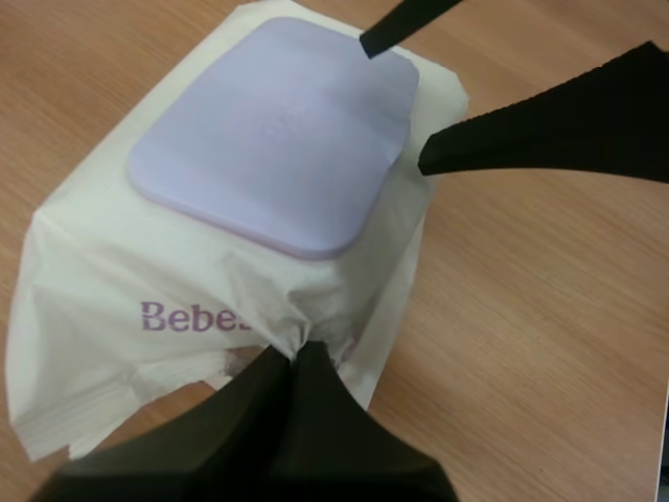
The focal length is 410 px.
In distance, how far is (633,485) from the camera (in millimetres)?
187

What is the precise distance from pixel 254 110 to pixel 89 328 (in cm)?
8.1

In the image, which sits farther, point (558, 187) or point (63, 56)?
point (558, 187)

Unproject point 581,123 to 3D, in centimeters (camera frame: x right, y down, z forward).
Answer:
(5.9, -3.1, 10.0)

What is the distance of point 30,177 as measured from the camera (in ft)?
0.610

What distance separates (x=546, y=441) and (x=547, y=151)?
0.475 feet

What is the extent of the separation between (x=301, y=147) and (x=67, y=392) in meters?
0.102

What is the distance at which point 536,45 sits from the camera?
1.181 ft

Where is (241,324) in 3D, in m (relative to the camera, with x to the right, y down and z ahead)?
(-0.027, 0.020, 0.112)

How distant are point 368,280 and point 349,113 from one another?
0.057 m

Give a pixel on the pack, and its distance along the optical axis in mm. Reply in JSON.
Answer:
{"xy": [274, 136], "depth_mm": 125}

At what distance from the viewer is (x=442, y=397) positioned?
18.4 cm

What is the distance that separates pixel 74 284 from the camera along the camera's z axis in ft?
0.364

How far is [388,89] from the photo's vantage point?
0.471ft

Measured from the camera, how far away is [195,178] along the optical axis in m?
0.112

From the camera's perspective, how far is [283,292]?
0.108 m

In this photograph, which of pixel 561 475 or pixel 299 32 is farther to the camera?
pixel 561 475

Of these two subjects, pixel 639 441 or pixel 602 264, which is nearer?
pixel 639 441
